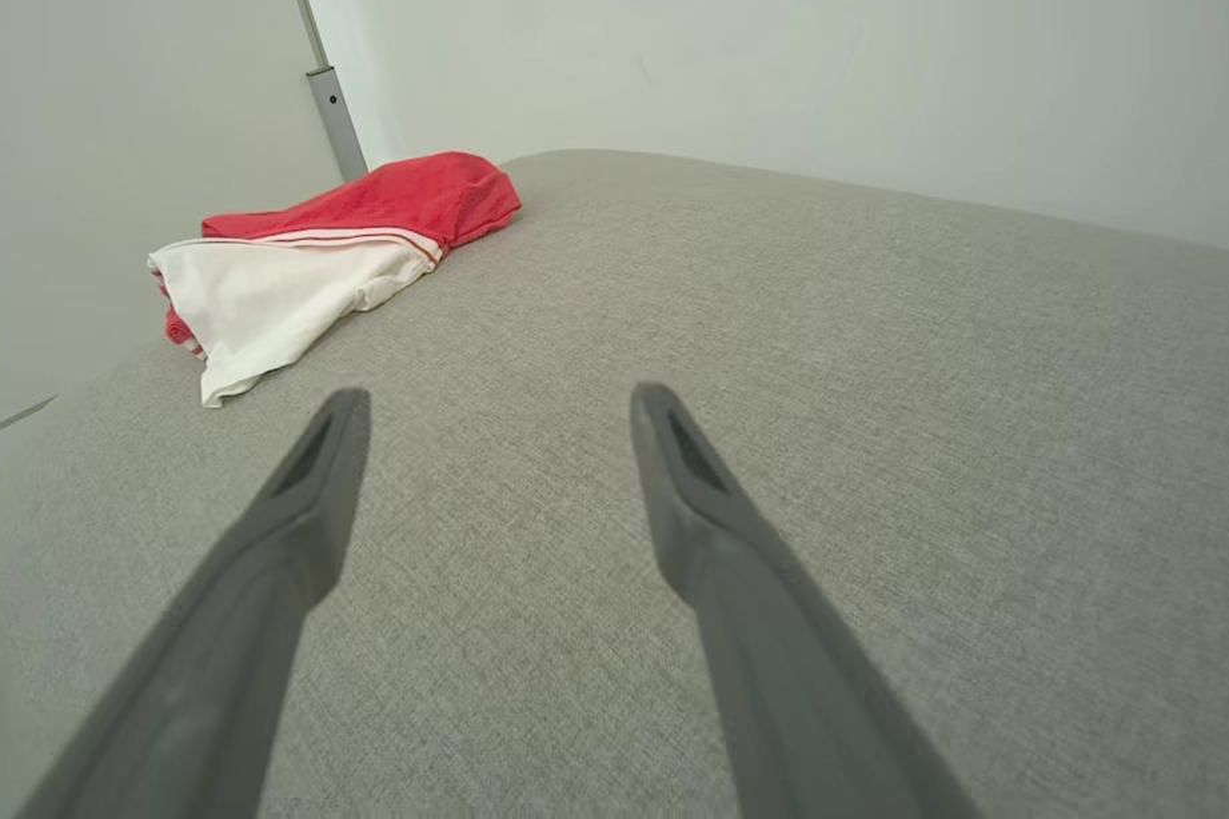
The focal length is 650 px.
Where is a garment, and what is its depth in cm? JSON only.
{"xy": [306, 263], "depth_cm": 36.5}
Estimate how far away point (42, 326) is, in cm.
88.2
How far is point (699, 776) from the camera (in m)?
0.146
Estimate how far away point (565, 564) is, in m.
0.198
